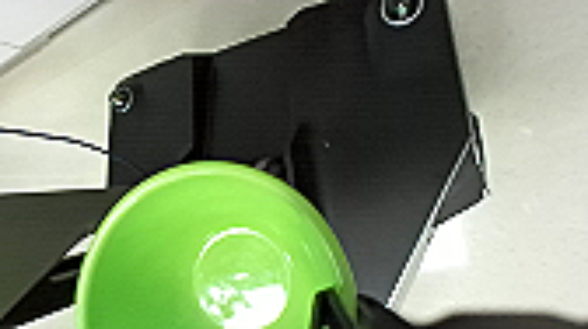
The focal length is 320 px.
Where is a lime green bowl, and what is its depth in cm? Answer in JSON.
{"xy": [215, 257], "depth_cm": 17.7}
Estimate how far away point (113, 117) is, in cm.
65.2
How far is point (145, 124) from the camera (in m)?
0.613
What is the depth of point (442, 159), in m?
0.384
